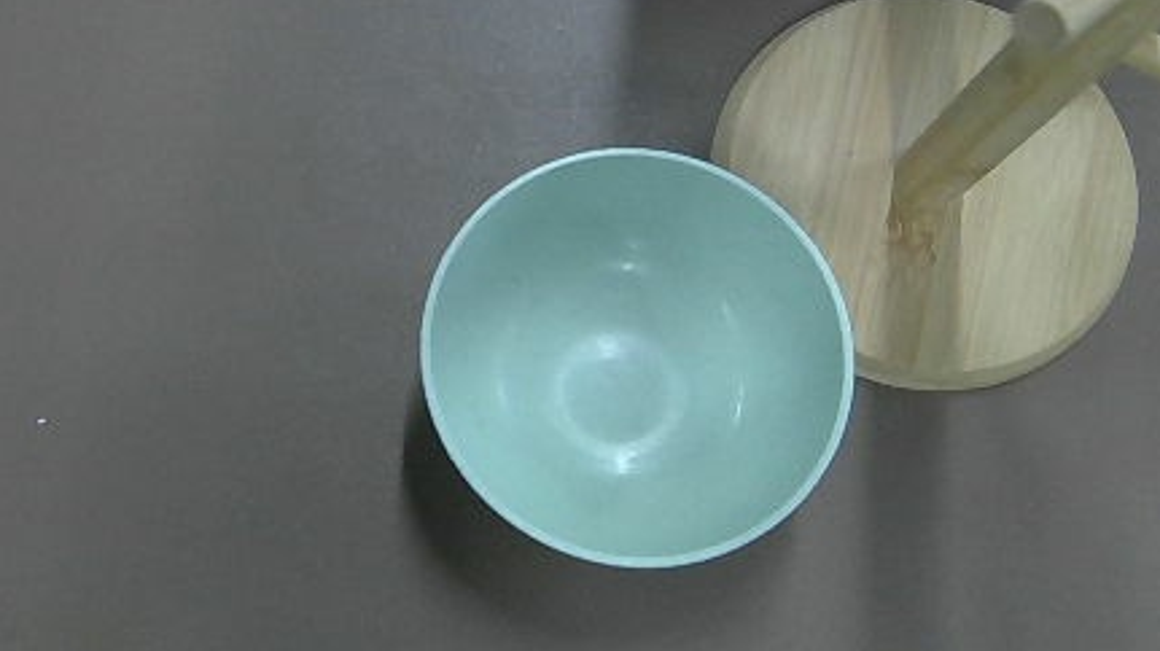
Operator: Should the camera pan right to bring the wooden stand seen at (937, 138) to the centre of the shot?
Robot: Yes.
Operator: Between the wooden stand seen at (937, 138) and the image centre, which has the larger pixel x-coordinate, the centre or the object?
Robot: The object.
